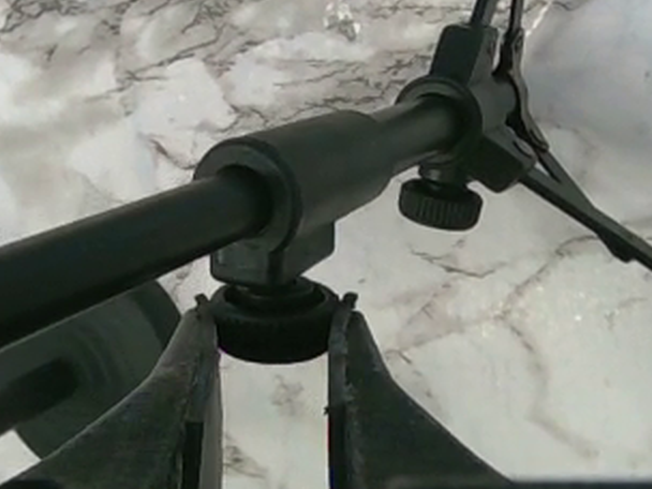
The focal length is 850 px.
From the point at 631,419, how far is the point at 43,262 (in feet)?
0.752

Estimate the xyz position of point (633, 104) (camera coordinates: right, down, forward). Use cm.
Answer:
(9.1, -4.2, 24.9)

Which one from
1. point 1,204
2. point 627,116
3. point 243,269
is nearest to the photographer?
point 243,269

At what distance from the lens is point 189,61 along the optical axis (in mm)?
312

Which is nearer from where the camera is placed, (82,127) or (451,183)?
(451,183)

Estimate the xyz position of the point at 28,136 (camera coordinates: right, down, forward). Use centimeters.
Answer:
(-12.7, -4.6, 35.6)

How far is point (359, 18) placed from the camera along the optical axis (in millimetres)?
279

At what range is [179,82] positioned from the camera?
0.316 metres

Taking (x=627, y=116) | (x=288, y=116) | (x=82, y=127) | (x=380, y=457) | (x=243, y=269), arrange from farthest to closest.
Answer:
1. (x=82, y=127)
2. (x=288, y=116)
3. (x=627, y=116)
4. (x=243, y=269)
5. (x=380, y=457)

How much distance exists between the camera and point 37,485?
0.077 meters

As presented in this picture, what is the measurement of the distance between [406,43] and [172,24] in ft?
0.304

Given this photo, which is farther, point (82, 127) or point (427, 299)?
point (82, 127)

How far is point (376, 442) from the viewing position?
89 millimetres

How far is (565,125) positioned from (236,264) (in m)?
0.160

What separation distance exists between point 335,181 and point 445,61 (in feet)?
0.267

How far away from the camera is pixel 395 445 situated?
0.088 m

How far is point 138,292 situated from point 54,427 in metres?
0.081

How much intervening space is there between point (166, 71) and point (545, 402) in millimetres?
182

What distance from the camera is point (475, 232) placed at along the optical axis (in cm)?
28.0

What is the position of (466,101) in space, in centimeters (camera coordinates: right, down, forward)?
(3.3, -3.4, 19.8)

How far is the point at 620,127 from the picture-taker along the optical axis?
9.92 inches

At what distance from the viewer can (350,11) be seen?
280 millimetres

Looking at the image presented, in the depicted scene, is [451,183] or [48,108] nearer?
[451,183]
